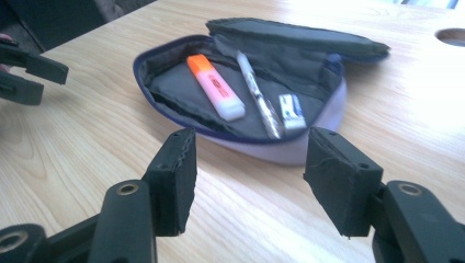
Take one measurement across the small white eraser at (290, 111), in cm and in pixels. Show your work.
Actual span ≈ 1.7 cm
Endpoints: (282, 113), (301, 110)
Span in the image = √((301 - 282)² + (113 - 110)²) = 19 px
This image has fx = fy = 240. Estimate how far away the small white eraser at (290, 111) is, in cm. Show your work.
Depth = focal length × actual span / span in the image = 240 × 1.7 / 19 = 21.5 cm
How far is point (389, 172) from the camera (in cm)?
17.9
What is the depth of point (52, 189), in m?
0.211
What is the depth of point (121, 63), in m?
0.356
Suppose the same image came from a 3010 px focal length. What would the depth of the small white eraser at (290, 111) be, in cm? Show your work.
Depth = focal length × actual span / span in the image = 3010 × 1.7 / 19 = 269.3 cm
